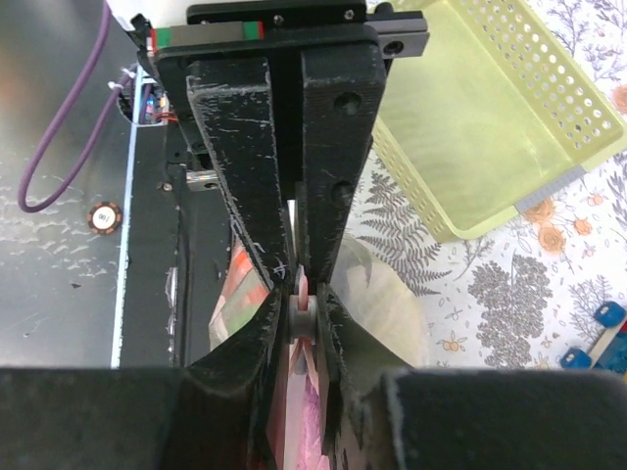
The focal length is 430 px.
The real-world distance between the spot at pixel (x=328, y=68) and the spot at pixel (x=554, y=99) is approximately 0.467 m.
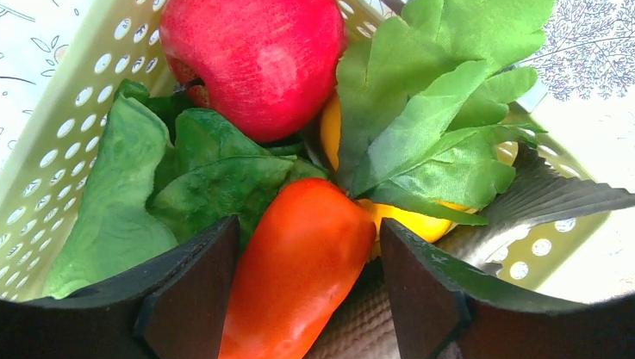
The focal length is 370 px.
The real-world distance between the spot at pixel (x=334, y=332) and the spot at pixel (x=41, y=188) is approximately 0.138 m.
